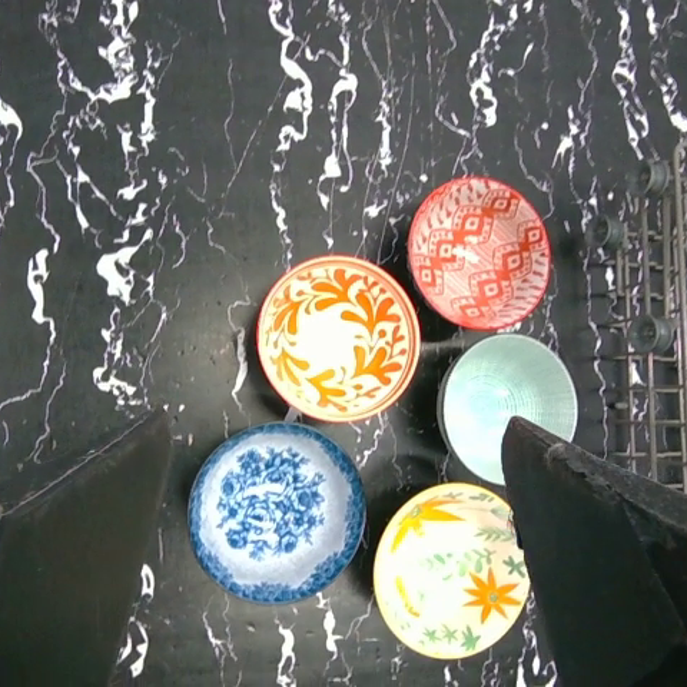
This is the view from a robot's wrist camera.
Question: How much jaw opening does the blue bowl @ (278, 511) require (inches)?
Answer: 4.6

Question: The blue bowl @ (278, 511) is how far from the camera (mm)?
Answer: 411

